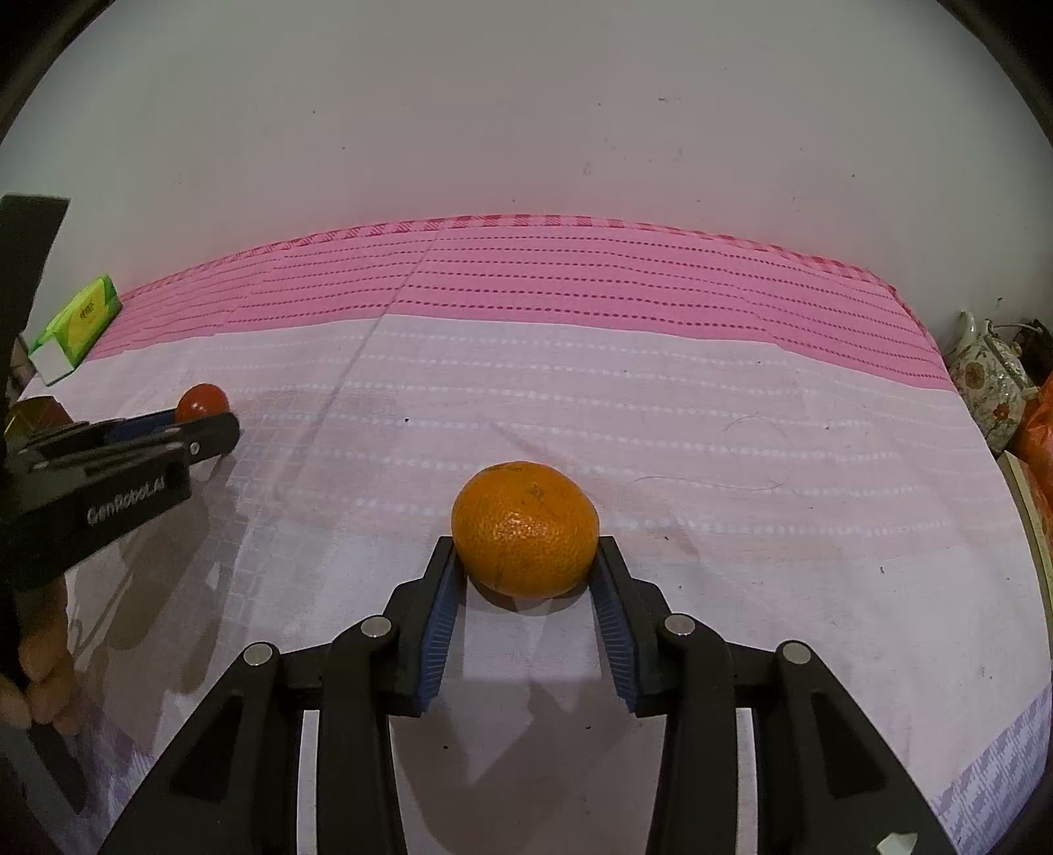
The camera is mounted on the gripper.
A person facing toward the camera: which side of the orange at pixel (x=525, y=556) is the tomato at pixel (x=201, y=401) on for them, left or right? Right
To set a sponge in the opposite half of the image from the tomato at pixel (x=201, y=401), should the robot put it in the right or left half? Right
